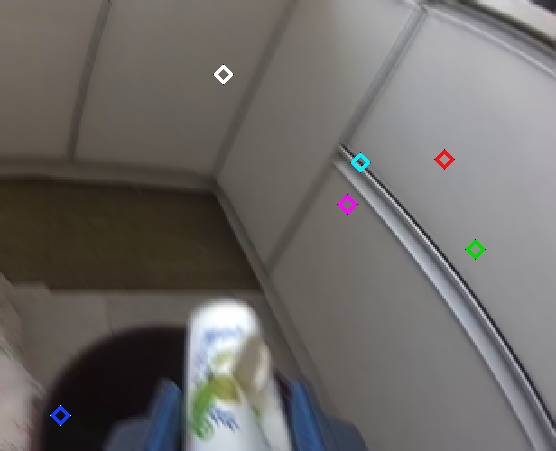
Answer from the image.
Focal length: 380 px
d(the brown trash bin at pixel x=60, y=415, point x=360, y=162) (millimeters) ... 553
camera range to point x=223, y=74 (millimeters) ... 878
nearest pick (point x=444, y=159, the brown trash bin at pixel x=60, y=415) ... brown trash bin at pixel x=60, y=415
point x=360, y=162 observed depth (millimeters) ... 616
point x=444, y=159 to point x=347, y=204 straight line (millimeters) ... 194
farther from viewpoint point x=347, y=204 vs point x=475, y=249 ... point x=347, y=204
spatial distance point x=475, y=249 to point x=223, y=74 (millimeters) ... 705
